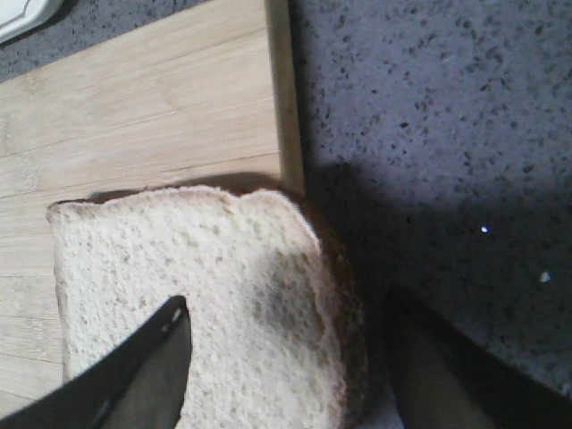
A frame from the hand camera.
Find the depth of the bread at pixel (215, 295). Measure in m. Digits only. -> 0.153
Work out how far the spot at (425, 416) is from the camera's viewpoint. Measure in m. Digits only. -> 0.088
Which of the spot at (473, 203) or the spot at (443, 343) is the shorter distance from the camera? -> spot at (443, 343)
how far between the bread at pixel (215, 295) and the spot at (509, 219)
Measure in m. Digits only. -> 0.099
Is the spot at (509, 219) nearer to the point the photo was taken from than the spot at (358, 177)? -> yes
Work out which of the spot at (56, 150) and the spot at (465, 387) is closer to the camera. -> spot at (465, 387)
